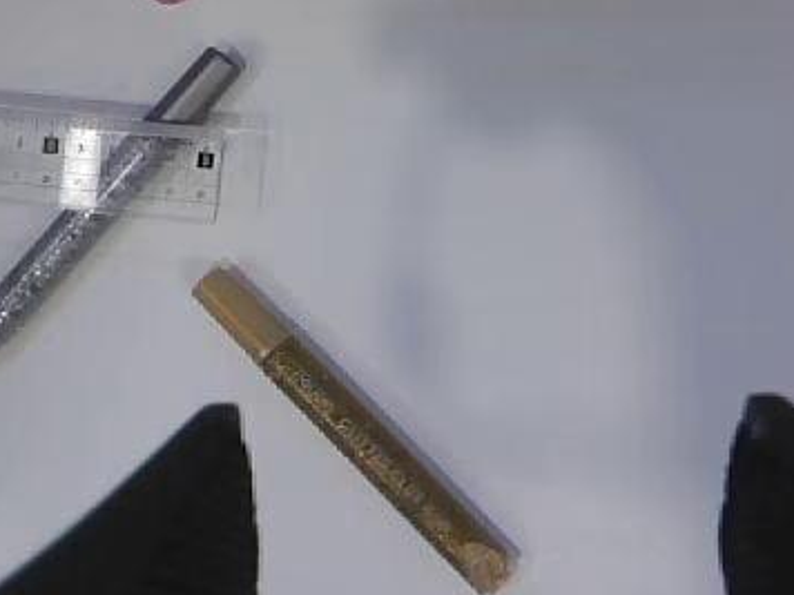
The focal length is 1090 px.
distance left right from fingers to the ruler at pixel (10, 148)? Use inches. Just the number. Count right as positive.

-5.7

How far away does the ruler at pixel (10, 148) sit from the point where this was shot? Use inches. Just the number.

13.6

